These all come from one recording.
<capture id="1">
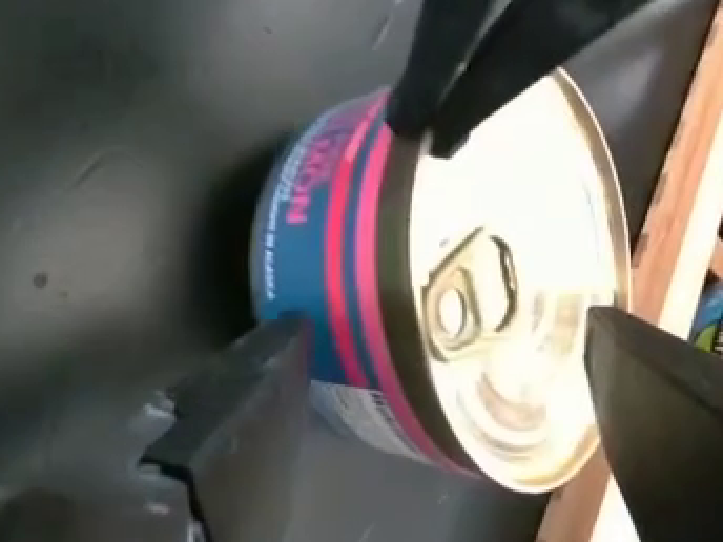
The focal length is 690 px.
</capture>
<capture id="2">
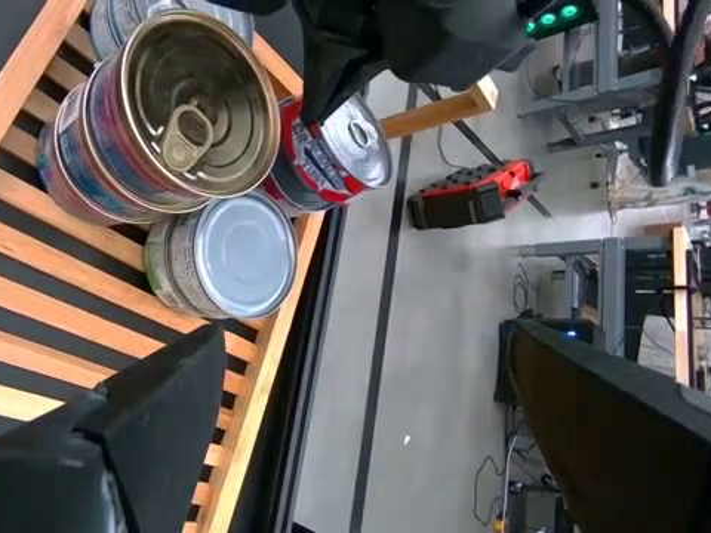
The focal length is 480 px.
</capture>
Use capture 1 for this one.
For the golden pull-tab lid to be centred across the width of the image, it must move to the left.
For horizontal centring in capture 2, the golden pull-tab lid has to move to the right.
